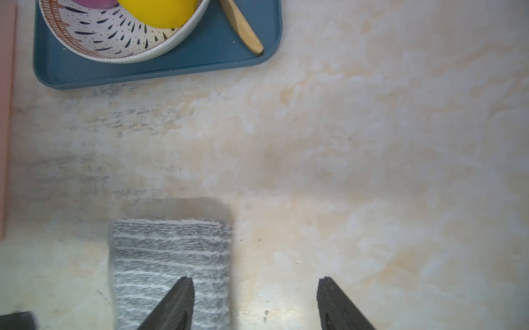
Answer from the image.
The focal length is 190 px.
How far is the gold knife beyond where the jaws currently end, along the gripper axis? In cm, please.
19.2cm
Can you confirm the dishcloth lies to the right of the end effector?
no
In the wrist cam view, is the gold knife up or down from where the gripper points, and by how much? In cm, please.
up by 13.1cm
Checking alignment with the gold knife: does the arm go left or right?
left
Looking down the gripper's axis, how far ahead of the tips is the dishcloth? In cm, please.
7.3cm
